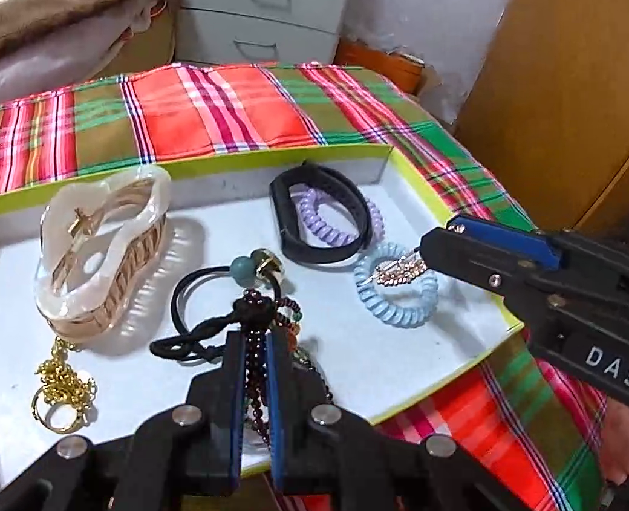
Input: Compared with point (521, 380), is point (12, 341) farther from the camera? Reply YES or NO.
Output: NO.
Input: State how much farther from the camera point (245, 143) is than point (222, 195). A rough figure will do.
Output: Point (245, 143) sits 4 cm further back.
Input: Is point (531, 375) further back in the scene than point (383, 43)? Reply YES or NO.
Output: NO.
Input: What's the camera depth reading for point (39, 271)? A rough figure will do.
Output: Around 12 cm.
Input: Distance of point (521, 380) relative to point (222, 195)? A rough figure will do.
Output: approx 22 cm
